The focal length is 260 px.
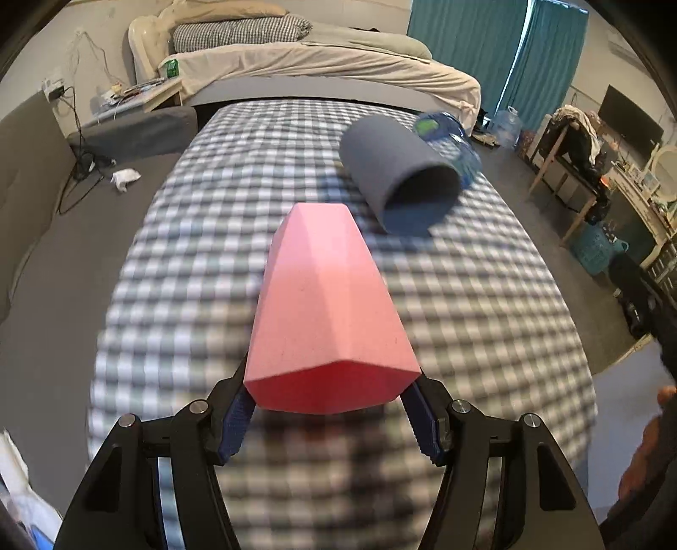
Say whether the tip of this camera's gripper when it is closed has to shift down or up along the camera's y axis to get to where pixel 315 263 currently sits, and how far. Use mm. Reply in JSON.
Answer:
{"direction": "up", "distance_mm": 45}

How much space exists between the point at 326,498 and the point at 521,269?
24.0cm

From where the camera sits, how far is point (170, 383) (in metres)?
0.12

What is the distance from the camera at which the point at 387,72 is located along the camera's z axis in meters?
1.05

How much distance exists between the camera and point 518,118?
5.500 feet

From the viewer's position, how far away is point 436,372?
0.14 m

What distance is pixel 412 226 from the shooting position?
7.59 inches

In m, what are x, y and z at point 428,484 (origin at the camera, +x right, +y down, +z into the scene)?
(0.051, 0.101, 0.099)

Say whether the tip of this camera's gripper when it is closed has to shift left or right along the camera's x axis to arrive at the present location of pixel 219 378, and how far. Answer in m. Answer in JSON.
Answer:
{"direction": "left", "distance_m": 0.057}

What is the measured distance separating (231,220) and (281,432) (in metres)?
0.15

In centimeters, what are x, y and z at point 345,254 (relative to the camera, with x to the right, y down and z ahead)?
(0.7, -1.4, 10.6)

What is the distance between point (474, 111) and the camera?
47.07 inches

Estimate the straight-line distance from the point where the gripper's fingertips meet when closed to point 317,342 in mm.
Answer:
57

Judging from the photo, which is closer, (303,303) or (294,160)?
(303,303)

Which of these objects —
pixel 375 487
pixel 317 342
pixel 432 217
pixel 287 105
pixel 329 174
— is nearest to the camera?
pixel 317 342

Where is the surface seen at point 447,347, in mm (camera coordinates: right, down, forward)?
(73, 36, 146)

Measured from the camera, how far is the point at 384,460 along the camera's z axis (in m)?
0.11

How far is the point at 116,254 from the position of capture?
403 millimetres

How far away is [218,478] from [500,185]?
6.354 ft

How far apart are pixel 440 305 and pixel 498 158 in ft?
7.83

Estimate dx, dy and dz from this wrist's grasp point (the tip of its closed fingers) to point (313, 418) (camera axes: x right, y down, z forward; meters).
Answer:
(-0.007, 0.028, -0.014)

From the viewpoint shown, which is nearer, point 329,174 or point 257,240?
point 257,240

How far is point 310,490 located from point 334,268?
0.10m

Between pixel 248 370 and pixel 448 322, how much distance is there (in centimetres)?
12.9

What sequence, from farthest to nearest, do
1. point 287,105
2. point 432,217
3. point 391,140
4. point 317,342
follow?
point 287,105, point 432,217, point 391,140, point 317,342

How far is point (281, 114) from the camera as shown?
1.074 feet

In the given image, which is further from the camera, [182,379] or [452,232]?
[452,232]
